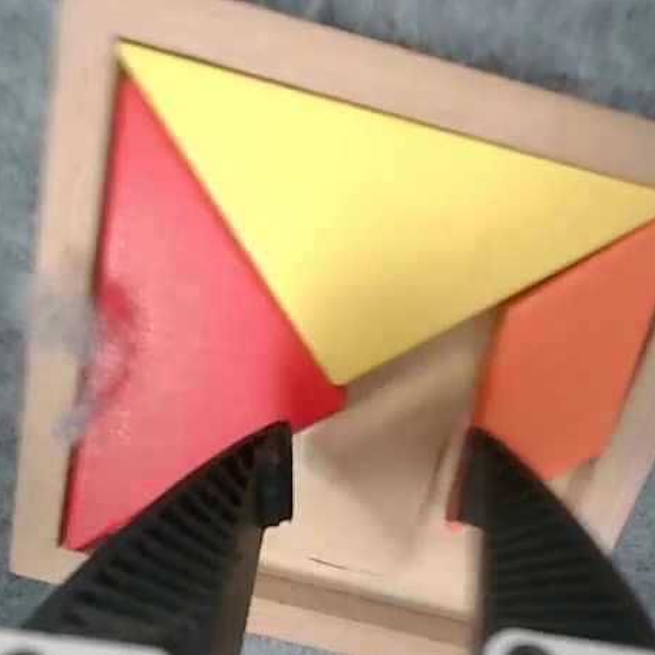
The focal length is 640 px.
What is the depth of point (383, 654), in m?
0.14
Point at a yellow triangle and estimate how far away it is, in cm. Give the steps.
Position in the image: (386, 227)
Endpoints: (328, 375), (400, 119)
Apparent size = √((400 - 328)² + (375 - 119)²) = 266 px
Actual size ≈ 4.7 cm
Depth = focal length · actual size / apparent size = 640 · 4.7 / 266 = 11.3 cm
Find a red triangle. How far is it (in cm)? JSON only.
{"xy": [204, 363], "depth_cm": 12.1}
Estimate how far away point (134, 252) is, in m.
0.12
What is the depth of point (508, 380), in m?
0.12
